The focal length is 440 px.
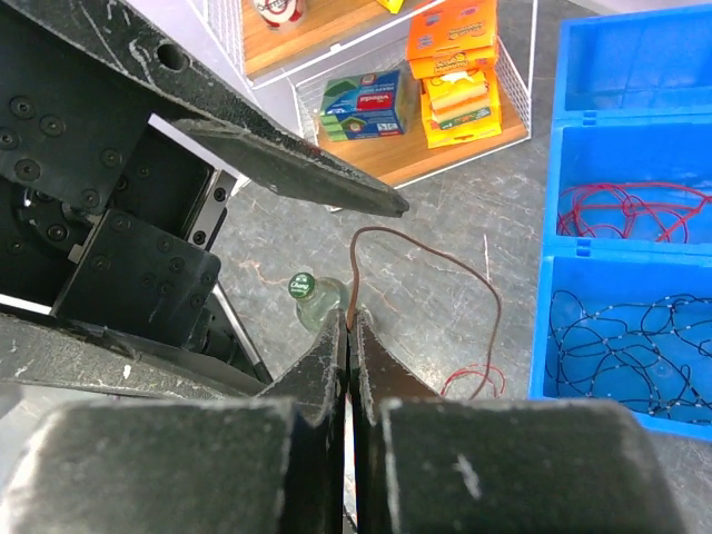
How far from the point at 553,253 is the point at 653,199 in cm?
20.0

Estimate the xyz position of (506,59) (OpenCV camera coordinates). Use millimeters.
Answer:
(200, -272, 565)

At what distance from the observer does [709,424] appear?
0.397 m

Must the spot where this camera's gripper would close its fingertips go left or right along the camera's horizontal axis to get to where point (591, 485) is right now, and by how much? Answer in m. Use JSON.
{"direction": "right", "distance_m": 0.019}

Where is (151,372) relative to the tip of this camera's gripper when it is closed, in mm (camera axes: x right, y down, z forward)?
(-52, 10, -33)

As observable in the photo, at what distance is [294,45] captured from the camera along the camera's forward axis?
438 mm

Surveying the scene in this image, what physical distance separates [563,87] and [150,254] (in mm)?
484

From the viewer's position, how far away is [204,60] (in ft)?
2.061

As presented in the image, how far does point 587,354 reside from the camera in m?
0.455

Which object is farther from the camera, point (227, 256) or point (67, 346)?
point (227, 256)

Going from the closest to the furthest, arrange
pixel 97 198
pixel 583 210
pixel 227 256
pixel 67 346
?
pixel 67 346, pixel 97 198, pixel 583 210, pixel 227 256

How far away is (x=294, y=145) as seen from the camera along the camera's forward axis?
0.128 m

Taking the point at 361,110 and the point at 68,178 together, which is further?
the point at 361,110

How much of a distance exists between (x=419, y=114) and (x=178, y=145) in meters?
0.540

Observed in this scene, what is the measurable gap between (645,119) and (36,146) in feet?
1.655

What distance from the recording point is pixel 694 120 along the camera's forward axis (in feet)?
1.360

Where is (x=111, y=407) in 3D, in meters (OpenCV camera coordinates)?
(-0.019, 0.011, 0.034)

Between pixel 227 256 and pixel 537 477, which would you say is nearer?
pixel 537 477

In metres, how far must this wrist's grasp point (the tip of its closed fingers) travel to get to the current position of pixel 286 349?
0.449

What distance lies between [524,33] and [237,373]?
0.723m

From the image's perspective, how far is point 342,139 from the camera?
67.8cm

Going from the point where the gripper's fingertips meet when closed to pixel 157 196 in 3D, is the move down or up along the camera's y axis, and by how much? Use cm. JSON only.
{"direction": "up", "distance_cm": 4.6}

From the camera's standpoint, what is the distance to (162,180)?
0.167 m

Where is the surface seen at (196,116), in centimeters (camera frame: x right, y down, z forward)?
(-4.6, -4.4, 12.6)

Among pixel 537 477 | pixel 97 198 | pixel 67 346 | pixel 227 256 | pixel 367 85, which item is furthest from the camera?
pixel 227 256

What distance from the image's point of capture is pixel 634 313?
0.452 m

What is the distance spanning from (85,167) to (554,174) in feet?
1.390
